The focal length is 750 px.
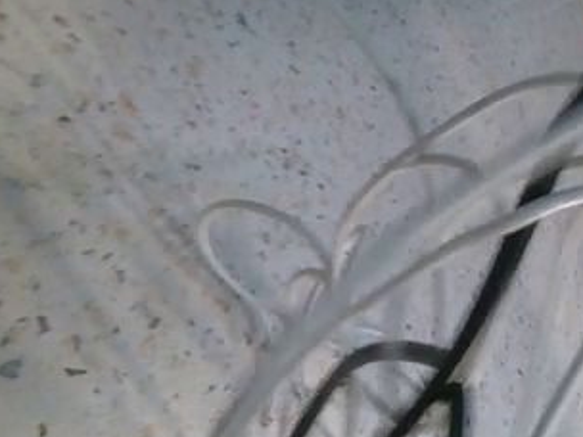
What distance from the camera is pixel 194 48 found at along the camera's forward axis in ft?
0.607

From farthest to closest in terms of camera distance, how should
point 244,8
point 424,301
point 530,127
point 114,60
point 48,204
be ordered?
point 530,127 → point 424,301 → point 244,8 → point 114,60 → point 48,204

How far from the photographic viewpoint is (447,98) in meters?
0.288

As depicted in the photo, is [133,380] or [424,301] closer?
[133,380]

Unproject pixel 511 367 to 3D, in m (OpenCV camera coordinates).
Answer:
(0.084, 0.057, 0.276)

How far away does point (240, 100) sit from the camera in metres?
0.193

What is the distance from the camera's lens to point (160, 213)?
0.163m

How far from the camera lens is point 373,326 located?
0.213 metres

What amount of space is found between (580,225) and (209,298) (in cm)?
27.3

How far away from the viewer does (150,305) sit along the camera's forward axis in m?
0.154

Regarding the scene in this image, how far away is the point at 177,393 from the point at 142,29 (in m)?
0.080

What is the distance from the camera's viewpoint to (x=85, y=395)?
0.451 ft

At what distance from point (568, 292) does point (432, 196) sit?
129mm

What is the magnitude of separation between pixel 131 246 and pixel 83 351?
0.025 meters

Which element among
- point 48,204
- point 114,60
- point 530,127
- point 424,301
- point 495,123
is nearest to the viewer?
point 48,204

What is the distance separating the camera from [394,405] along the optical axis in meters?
0.210

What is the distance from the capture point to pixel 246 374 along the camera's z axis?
16.9cm

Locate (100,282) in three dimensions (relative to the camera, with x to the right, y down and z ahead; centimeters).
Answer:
(-3.6, 1.3, 14.7)

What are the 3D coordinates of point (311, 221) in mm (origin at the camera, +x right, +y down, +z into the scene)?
(6, 1, 203)

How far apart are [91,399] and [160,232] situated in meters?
0.039

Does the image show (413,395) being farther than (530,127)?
No

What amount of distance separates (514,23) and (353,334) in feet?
0.760

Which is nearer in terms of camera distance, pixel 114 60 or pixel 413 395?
pixel 114 60
